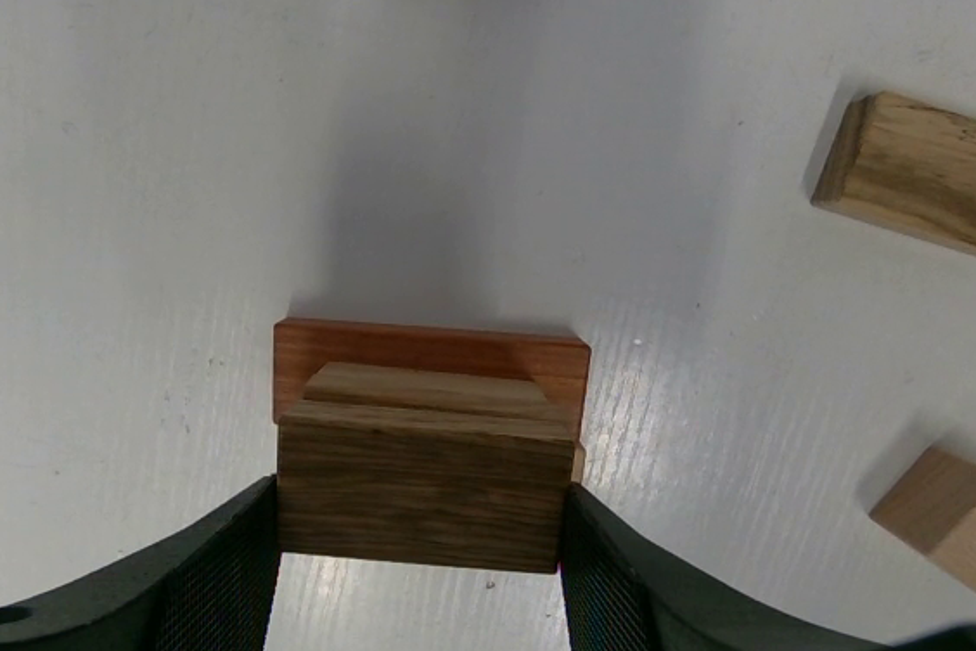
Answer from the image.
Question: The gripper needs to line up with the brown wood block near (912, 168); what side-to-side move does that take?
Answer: 12.8 centimeters right

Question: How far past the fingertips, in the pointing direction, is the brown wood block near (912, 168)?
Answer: 8.3 centimeters

